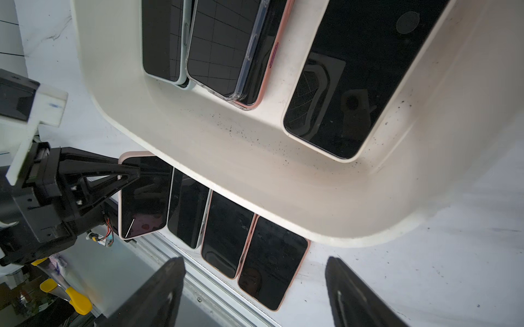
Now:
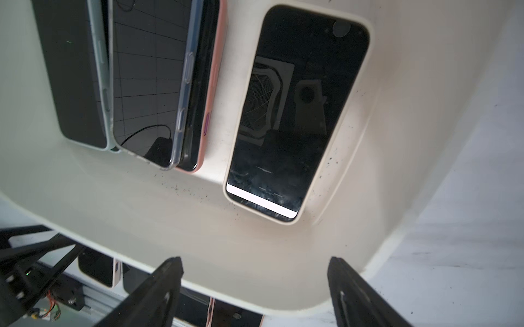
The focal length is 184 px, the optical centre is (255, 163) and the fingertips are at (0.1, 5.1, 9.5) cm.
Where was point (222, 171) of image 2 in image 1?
[277, 114]
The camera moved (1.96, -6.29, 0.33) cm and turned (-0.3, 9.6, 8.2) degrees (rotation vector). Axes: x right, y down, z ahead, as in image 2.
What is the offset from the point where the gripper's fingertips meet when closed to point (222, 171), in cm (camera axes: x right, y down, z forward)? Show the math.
Match in image 1: (277, 114)
Lens distortion: small
Without the rotation = (277, 114) rotated by (0.3, -9.6, -8.2) degrees = (239, 113)
Parallax in y = 113 - 171 = -58 px
Pixels from centre = 113 - 163 = -50 px
Depth = (focal length × move down - pixels from centre × move ahead) / parallax = (184 × (-6.29) - (-50) × 0.33) / (-58) = (-1157.36 - (-16.5)) / (-58) = -1140.86 / (-58) = 19.7 cm
Right of the camera = (x - centre x) × depth / focal length = (222 - 255) × 19.7 / 184 = -3.5 cm
Down from the camera = (y - centre y) × depth / focal length = (171 - 163) × 19.7 / 184 = 0.9 cm
From the fingertips = (right, down, depth) - fingertips = (-3.5, 0.9, 19.7) - (0.1, 5.1, 9.5) = (-3.6, -4.2, 10.2) cm
Is that point where the fingertips would close? no
